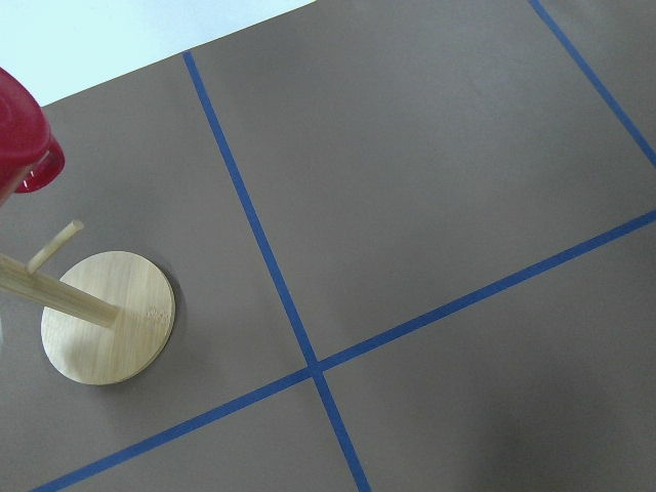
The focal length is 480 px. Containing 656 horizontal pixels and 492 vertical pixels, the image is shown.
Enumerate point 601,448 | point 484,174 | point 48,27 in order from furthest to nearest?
point 48,27
point 484,174
point 601,448

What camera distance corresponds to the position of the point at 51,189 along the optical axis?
0.513 meters

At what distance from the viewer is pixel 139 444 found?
0.426 m

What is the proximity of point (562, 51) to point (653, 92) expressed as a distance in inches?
4.12

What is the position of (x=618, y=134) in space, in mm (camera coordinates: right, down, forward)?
(302, -118, 494)

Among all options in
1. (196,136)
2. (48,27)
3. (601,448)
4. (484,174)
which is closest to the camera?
(601,448)

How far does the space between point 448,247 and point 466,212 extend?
4.2 centimetres

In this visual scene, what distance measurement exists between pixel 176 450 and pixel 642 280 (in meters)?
0.456

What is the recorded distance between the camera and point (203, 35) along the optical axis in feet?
1.991

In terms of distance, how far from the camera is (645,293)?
44.1 centimetres

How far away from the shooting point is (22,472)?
42.4 centimetres

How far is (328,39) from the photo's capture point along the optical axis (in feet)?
1.817

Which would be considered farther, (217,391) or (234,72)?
(234,72)

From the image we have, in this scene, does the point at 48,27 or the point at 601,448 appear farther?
the point at 48,27

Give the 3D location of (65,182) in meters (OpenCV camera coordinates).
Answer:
(-0.285, -0.071, 0.515)

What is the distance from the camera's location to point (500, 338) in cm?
43.7

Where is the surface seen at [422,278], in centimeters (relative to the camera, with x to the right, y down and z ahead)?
(9.1, 2.9, 45.9)

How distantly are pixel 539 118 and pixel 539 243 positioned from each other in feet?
0.464

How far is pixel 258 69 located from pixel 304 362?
1.096ft

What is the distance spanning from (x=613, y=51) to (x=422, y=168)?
0.850ft

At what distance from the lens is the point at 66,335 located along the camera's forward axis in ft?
1.478

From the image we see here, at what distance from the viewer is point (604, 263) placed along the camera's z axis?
0.453 m
